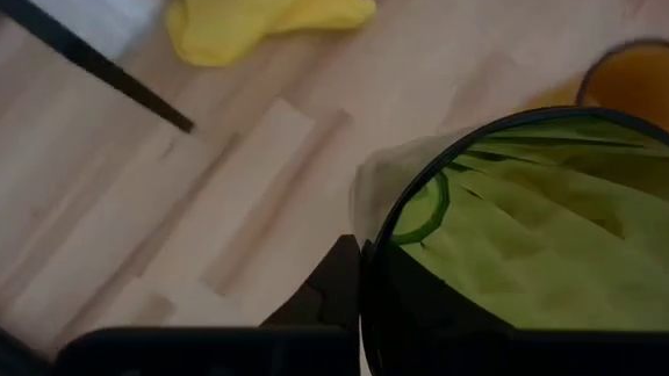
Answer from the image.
Operator: Compute the norm of the vector from the surface at (37, 145) to the surface at (200, 123). I need it in centimeters.
Robot: Roughly 14.5 centimetres.
Operator: Tell me how far into the scene the surface at (546, 60) sits, measured from the camera. I need it in centimeters.
Robot: About 36.9 centimetres from the camera.
Operator: Along the viewing direction, how far away is the surface at (200, 123)? I need it in centimeters.
Robot: I'd estimate 34.1 centimetres.
Operator: What distance separates the surface at (309, 178) from the camera? I need it in centimeters.
Robot: It's roughly 34.7 centimetres from the lens.
Operator: What's the length of the vector from the surface at (316, 192) to the surface at (614, 273)? I need it in centimeters.
Robot: Close to 25.0 centimetres.
